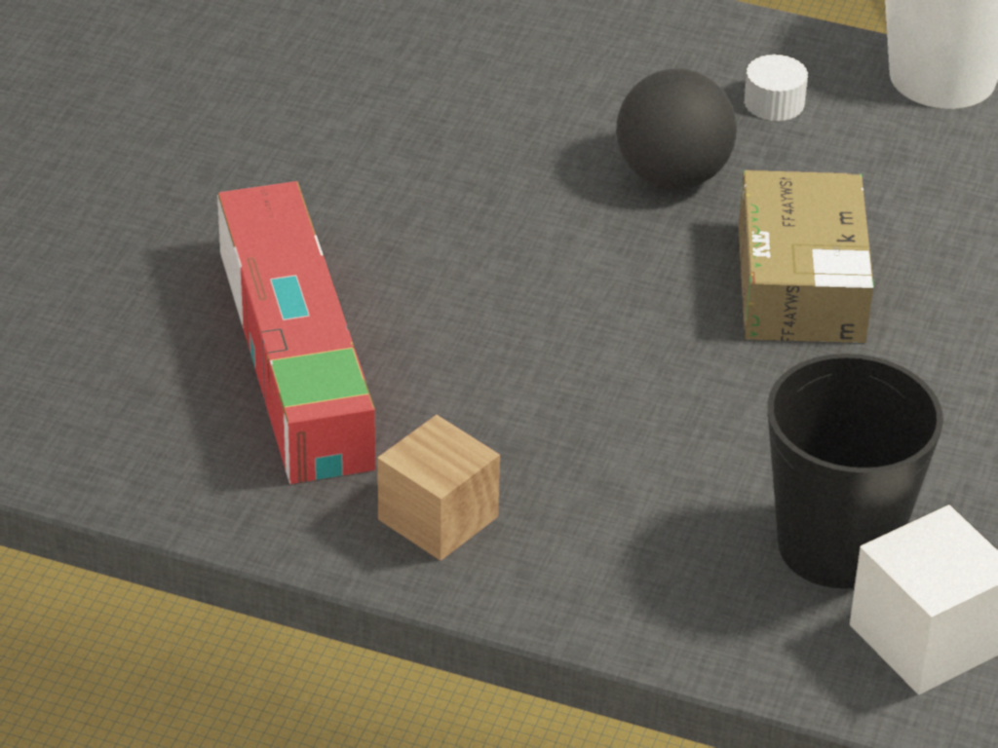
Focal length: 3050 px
what is distance between the cube at 439,487 and the point at 700,304
Roughly is fine. Say it as you would aloud.
Answer:
Twenty-four centimetres
is the cap at 775,88 closer than 80 centimetres to the camera
Answer:
No
Along the viewing direction, how far away is the point at 930,14? Roughly is fine. Say it as you would aloud.
Answer:
One hundred seventy-one centimetres
Say the depth of the point at 914,411. Roughly is fine. Say it as you would aloud.
Answer:
One hundred forty-six centimetres
Nearer to camera: the point at 224,161, or the cube at 439,487?
Answer:
The cube at 439,487
